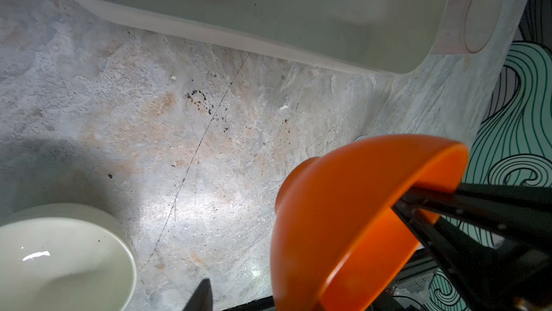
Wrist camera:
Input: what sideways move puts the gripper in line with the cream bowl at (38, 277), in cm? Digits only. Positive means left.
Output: 20.3
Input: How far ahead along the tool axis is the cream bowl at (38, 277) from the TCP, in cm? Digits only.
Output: 8.1
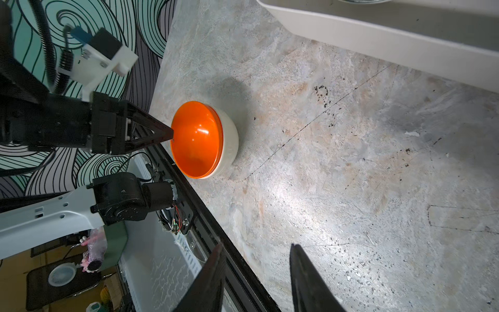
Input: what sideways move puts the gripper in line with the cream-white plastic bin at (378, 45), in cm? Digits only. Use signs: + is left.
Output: -11.3
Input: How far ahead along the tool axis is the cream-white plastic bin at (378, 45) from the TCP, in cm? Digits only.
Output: 12.0
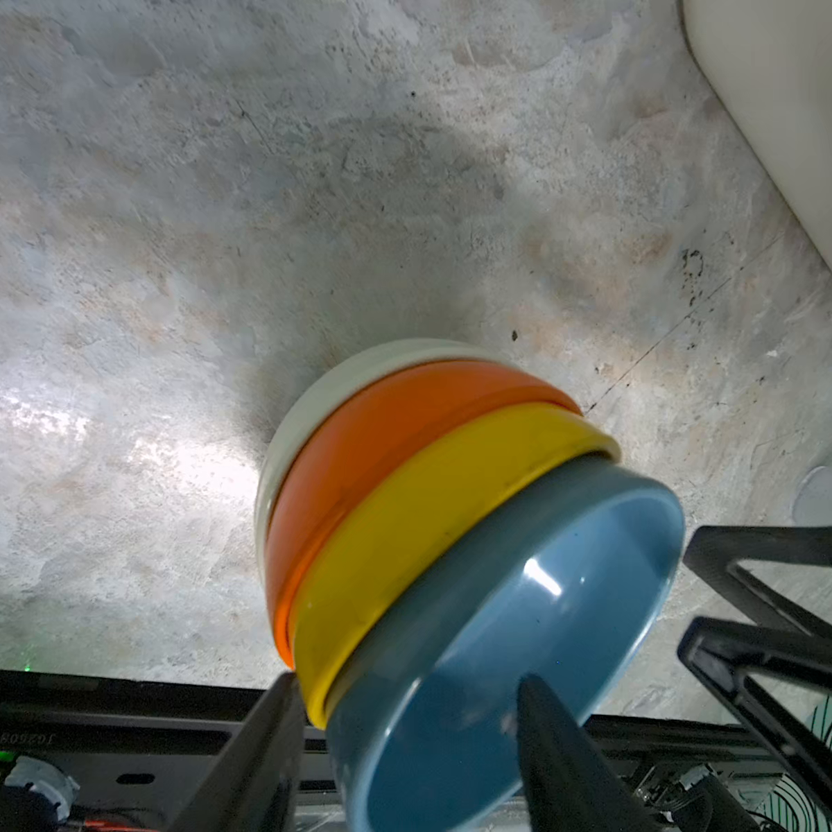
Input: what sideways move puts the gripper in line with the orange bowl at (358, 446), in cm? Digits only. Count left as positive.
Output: 1.1
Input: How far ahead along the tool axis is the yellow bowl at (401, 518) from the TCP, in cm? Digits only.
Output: 2.4
